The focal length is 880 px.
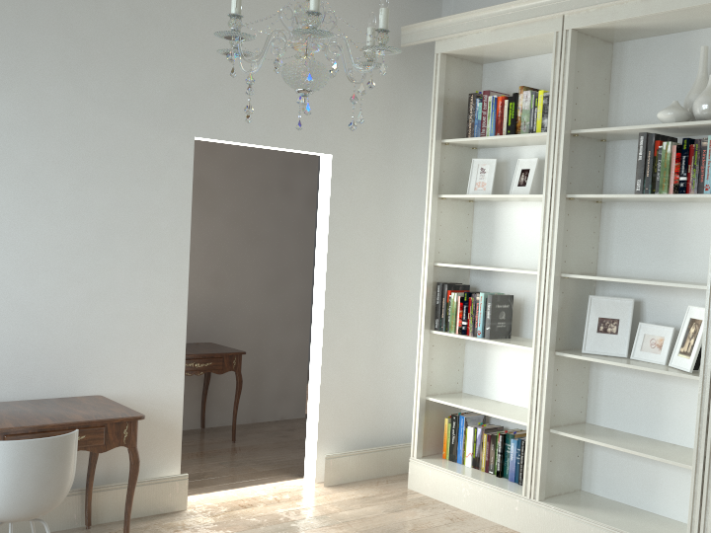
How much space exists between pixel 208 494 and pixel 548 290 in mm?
2245

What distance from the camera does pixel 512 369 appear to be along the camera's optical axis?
17.0 feet

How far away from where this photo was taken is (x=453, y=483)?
499 centimetres

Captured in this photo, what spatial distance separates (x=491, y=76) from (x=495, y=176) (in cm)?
62

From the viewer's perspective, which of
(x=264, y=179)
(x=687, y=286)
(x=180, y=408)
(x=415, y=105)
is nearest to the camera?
(x=687, y=286)

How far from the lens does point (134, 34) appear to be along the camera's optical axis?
14.8 ft

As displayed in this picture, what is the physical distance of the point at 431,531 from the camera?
4.54m

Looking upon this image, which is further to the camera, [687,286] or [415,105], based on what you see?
[415,105]

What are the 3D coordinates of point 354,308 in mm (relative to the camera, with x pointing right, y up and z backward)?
(-8, -262, -5447)

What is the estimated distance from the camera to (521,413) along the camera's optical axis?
4915 millimetres

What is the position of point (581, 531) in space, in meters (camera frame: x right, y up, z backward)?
(1.12, -1.32, -4.26)

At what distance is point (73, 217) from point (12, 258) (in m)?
0.35

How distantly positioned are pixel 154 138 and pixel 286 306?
2.71 meters

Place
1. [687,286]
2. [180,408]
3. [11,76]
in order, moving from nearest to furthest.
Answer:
[687,286], [11,76], [180,408]

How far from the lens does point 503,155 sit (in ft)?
17.3

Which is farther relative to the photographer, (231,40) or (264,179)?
(264,179)

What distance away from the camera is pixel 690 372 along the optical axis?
12.9ft

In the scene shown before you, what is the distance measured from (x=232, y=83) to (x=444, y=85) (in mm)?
1273

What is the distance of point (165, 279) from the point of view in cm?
468

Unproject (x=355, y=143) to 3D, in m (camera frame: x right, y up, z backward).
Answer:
(0.00, 0.75, -5.37)

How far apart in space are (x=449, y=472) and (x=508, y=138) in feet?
6.35

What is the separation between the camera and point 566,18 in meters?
4.45

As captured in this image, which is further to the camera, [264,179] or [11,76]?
[264,179]
